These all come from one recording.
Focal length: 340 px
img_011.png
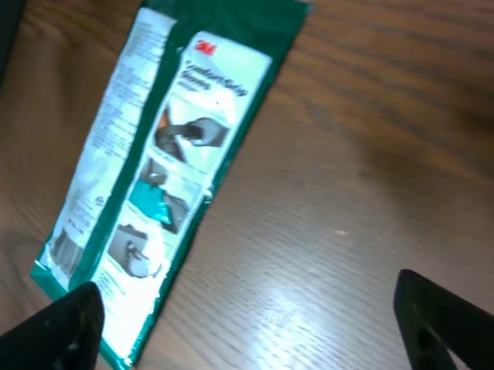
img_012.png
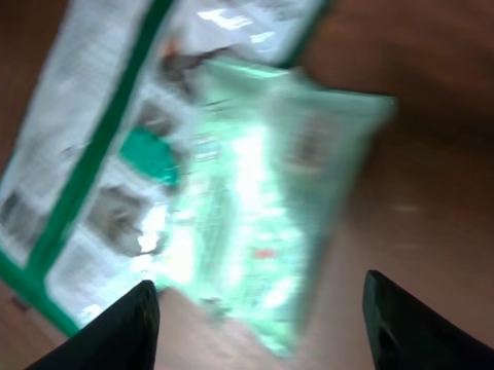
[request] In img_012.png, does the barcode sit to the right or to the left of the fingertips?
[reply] Left
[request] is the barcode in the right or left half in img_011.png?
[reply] Left
